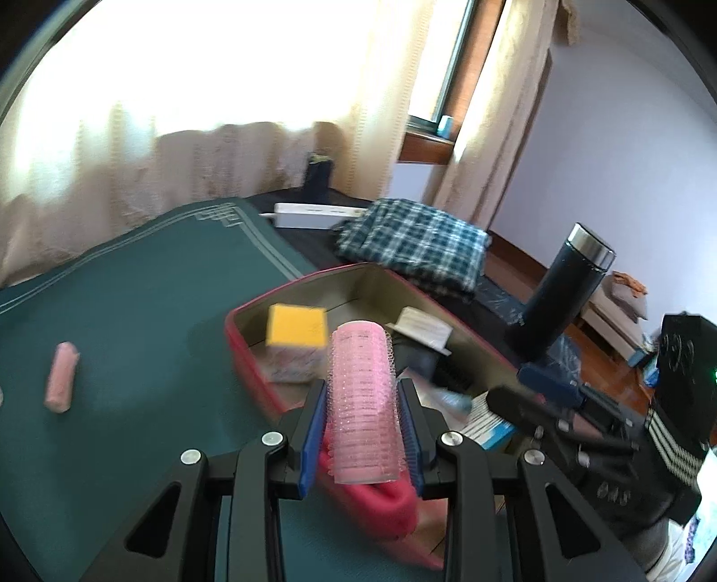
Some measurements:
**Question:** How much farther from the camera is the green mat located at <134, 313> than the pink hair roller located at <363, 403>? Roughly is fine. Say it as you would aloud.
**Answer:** Fourteen centimetres.

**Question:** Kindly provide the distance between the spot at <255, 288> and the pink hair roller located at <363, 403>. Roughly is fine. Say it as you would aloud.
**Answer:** Twenty-six centimetres.

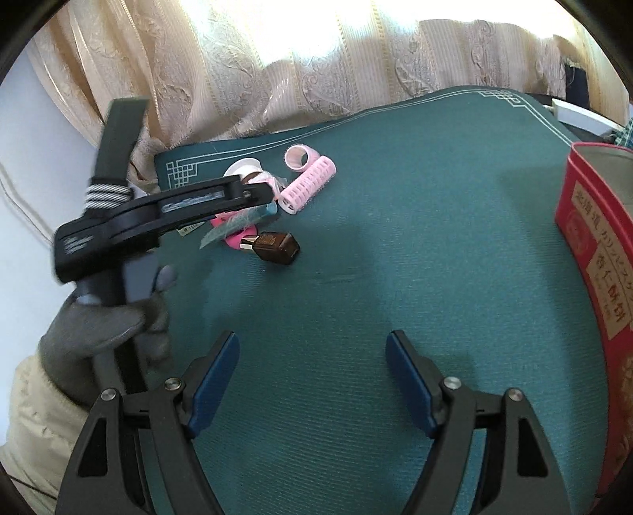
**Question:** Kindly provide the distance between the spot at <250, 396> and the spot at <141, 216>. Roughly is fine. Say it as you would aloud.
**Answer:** Twelve centimetres.

